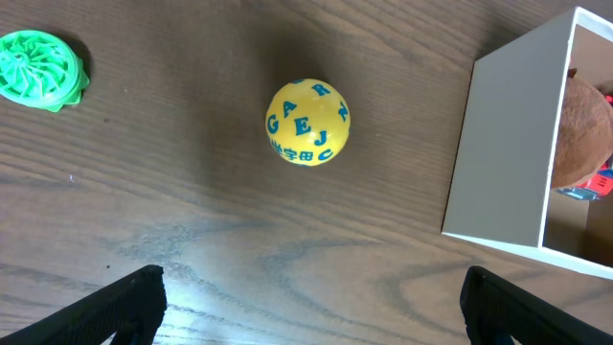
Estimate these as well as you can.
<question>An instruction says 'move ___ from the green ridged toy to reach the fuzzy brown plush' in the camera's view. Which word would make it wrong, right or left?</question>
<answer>left</answer>
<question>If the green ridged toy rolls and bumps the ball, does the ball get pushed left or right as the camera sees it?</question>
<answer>right</answer>
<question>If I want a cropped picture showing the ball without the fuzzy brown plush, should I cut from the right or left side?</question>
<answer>right</answer>
